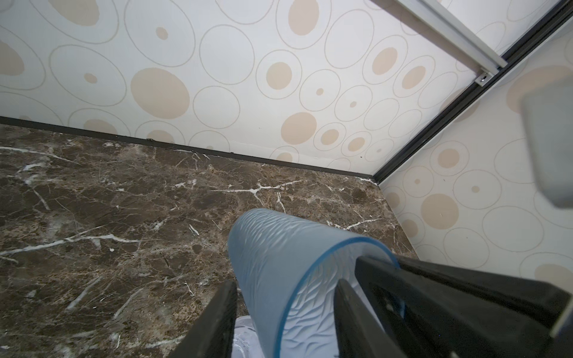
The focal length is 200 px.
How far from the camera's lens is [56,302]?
255 millimetres

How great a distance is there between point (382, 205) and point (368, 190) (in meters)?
0.064

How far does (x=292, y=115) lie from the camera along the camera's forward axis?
53.4cm

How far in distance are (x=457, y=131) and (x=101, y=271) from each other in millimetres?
900

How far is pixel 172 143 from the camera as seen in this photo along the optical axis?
19.82 inches

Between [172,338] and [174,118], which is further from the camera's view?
[174,118]

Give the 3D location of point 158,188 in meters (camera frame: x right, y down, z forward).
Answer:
(-0.250, 0.018, 0.398)

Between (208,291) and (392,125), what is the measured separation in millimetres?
653

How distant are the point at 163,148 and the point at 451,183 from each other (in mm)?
809

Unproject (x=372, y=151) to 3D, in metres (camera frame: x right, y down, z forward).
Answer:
(0.315, -0.091, 0.720)

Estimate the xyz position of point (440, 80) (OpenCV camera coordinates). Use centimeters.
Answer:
(42.3, -25.0, 54.5)

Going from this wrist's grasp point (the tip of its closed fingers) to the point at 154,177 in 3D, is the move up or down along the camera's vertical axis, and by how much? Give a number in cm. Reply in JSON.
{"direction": "up", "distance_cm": 5.4}

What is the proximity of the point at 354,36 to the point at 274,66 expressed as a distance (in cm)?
17.4

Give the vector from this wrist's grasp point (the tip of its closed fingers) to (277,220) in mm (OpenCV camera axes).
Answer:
(-4, -23, 51)

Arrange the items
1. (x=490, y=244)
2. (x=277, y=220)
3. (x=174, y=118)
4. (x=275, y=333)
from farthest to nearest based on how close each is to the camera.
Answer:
(x=490, y=244), (x=174, y=118), (x=277, y=220), (x=275, y=333)

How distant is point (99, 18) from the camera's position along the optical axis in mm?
313

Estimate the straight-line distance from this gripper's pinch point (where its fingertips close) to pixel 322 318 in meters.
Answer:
0.071

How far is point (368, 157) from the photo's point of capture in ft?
2.423

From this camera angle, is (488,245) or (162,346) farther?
(488,245)

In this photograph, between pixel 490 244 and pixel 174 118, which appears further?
pixel 490 244

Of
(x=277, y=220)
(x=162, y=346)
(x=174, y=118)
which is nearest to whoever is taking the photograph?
(x=277, y=220)

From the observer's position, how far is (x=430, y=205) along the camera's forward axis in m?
0.662

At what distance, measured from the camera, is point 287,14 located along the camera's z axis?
363mm

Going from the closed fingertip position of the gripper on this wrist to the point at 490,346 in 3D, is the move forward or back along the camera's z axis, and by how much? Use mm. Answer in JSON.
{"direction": "back", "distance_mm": 33}

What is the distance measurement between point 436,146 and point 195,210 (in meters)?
0.748

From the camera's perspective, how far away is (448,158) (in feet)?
2.068

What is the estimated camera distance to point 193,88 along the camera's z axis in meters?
0.425
